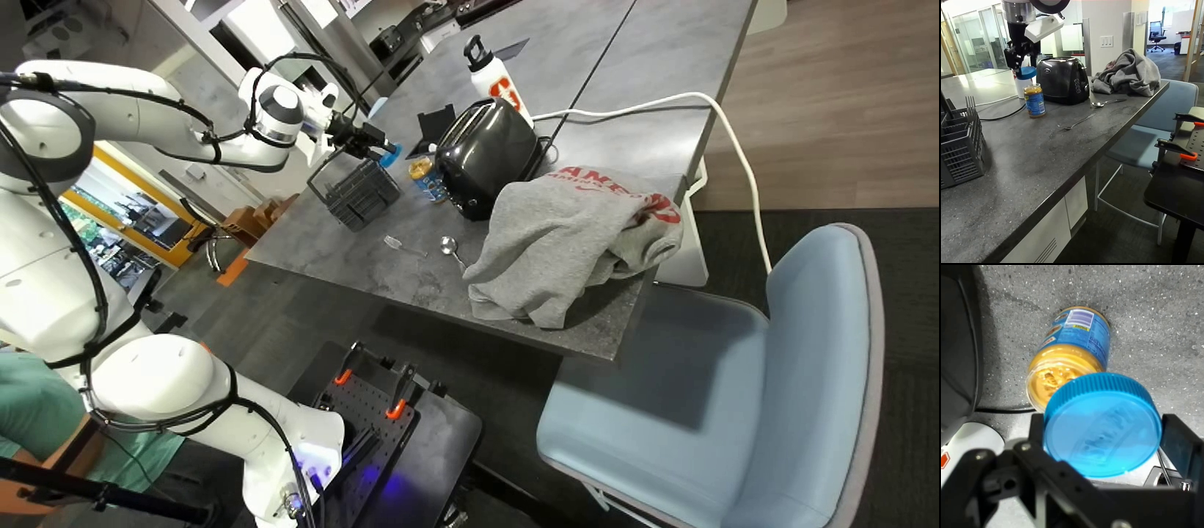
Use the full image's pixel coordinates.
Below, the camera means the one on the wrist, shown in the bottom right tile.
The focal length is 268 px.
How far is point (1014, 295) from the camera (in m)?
0.31
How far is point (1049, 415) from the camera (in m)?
0.16
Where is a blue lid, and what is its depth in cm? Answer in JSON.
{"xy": [1103, 429], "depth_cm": 15.7}
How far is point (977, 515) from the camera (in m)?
0.09
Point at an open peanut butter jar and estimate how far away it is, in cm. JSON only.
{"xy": [1079, 338], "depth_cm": 24.3}
